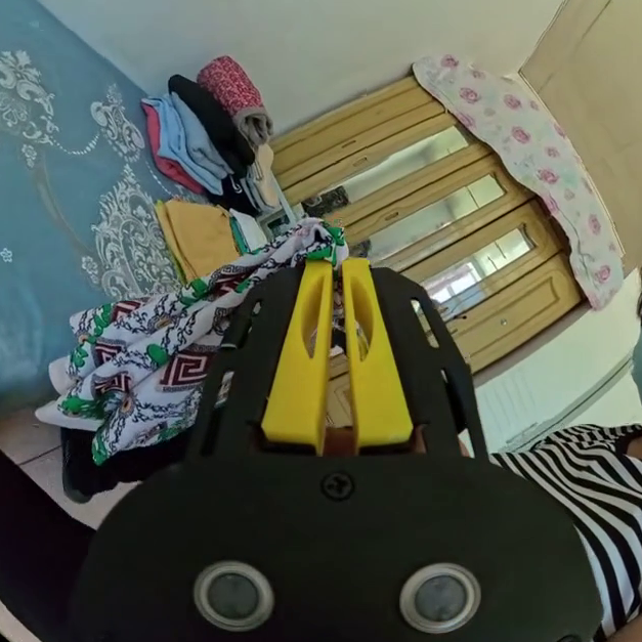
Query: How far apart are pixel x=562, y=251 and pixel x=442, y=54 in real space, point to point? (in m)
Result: 1.42 m
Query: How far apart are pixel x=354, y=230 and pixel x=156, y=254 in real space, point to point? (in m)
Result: 1.07 m
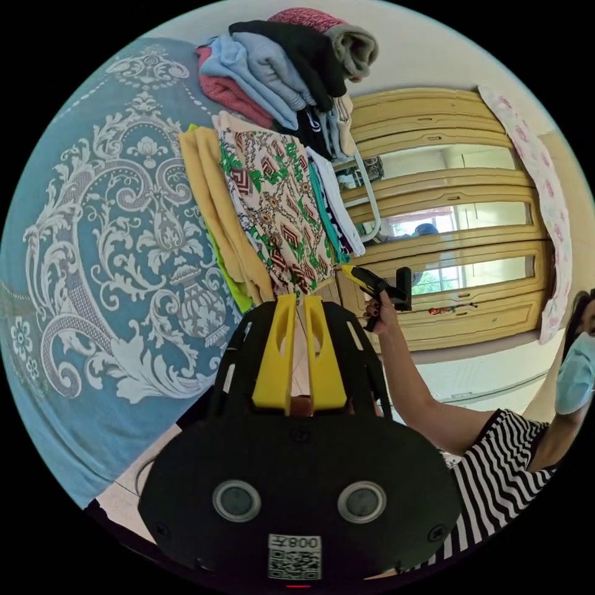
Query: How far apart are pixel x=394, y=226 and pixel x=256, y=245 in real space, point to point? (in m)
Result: 0.95 m
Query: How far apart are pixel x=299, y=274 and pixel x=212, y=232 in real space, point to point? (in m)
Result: 0.14 m
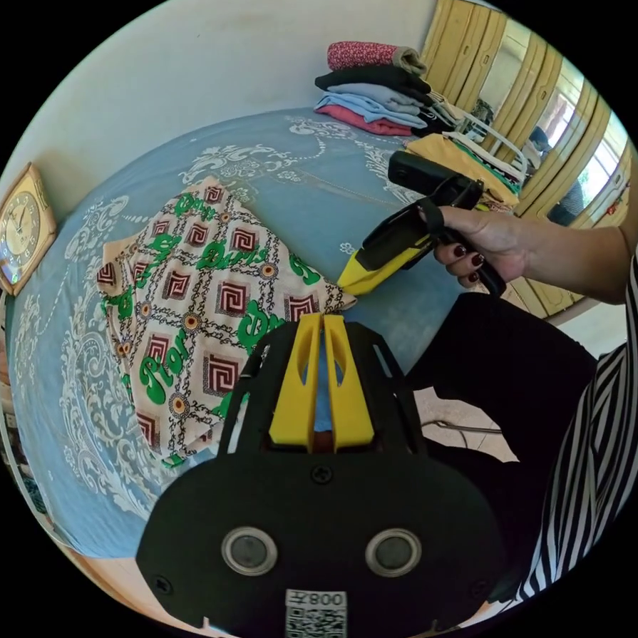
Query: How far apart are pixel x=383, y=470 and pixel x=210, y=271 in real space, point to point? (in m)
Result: 0.26 m
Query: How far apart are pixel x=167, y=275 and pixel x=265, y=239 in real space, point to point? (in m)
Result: 0.14 m
